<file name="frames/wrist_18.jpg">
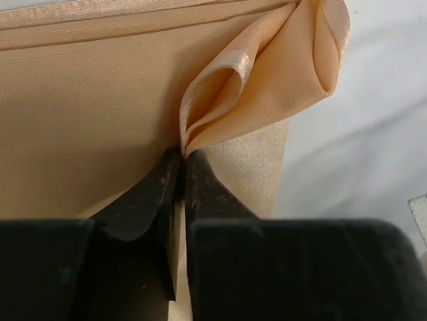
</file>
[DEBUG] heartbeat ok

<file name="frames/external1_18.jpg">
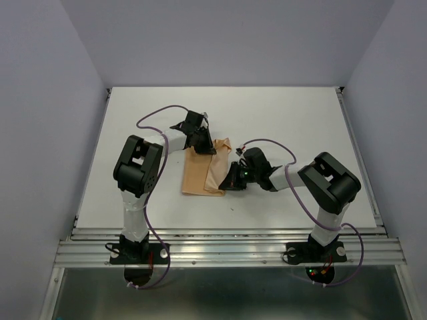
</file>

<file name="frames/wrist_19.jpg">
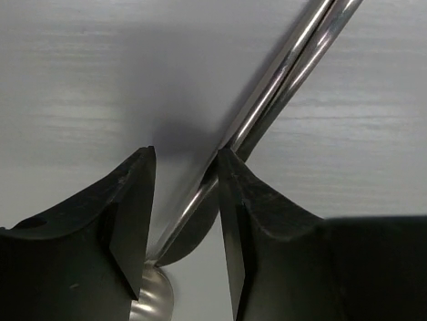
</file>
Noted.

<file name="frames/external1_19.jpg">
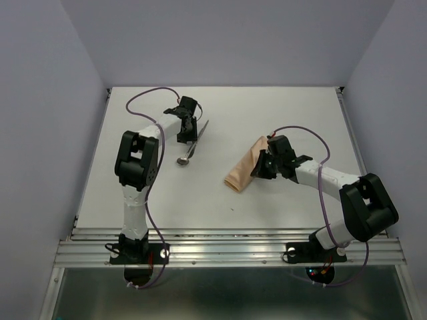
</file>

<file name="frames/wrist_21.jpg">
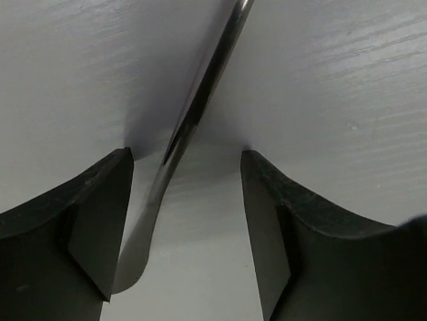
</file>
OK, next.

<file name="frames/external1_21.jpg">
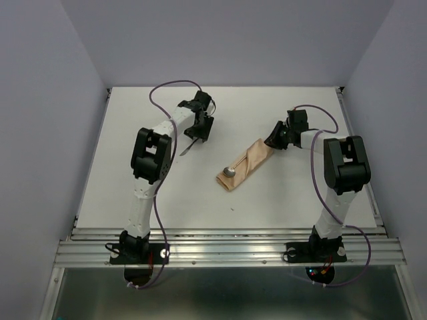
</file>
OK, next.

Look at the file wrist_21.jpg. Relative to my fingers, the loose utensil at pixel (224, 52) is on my right.
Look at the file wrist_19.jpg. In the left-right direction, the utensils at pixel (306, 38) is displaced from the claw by 4.7 cm to the right.
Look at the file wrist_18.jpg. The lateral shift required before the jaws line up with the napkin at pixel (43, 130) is 4.5 cm to the left.
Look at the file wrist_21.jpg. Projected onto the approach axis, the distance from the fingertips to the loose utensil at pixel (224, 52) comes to 1.6 cm.
